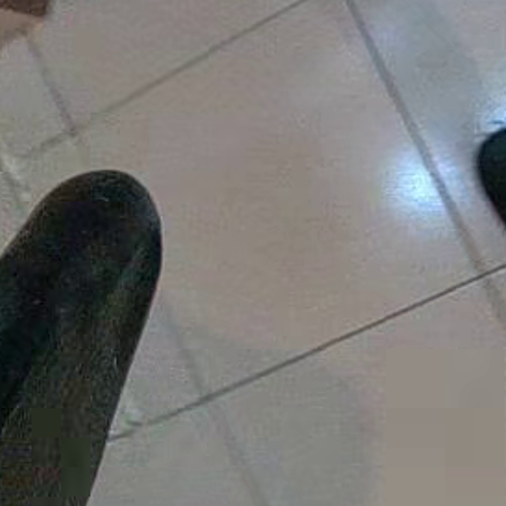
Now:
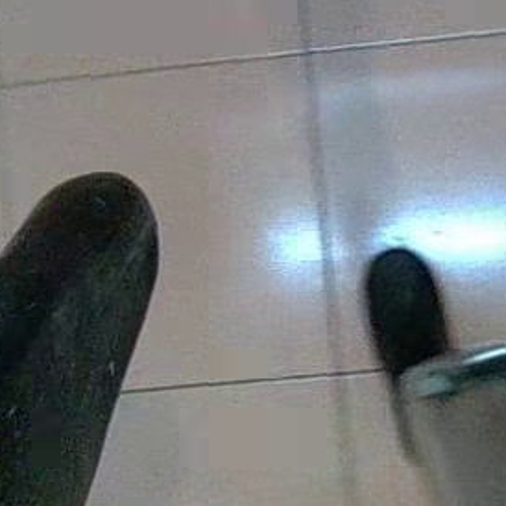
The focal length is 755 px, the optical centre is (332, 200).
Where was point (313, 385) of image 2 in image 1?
[462, 295]
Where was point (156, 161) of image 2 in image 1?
[238, 140]
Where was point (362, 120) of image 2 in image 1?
[417, 22]
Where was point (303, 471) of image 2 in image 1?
[486, 380]
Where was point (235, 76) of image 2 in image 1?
[279, 30]
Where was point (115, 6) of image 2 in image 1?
[147, 11]
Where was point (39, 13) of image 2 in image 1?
[85, 46]
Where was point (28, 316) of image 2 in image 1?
on the gripper
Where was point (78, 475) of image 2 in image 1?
on the gripper
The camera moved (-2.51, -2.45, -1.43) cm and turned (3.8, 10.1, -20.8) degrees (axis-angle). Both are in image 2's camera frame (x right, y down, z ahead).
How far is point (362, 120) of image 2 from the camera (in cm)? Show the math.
Match in image 1: (417, 22)
Lens distortion: small
Without the rotation = (417, 22) rotated by (-3.8, -10.1, 20.8) degrees = (334, 92)
Shift in x = 334 - 362 = -28 px
Pixels from centre = 334 - 332 = 2 px
Depth = (focal length * move right - pixels from centre * move ahead) / shift = (755 * (-2.51) - 2 * (-1.43)) / (-28) = (-1895.05 - (-2.86)) / (-28) = -1892.19 / (-28) = 67.6 cm
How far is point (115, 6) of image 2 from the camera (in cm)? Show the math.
Match in image 1: (147, 11)
Lens distortion: small
Without the rotation = (147, 11) rotated by (-3.8, -10.1, 20.8) degrees = (81, -25)
Shift in x = 81 - 115 = -34 px
Pixels from centre = 81 - 332 = -251 px
Depth = (focal length * move right - pixels from centre * move ahead) / shift = (755 * (-2.51) - (-251) * (-1.43)) / (-34) = (-1895.05 - 358.93) / (-34) = -2253.98 / (-34) = 66.3 cm
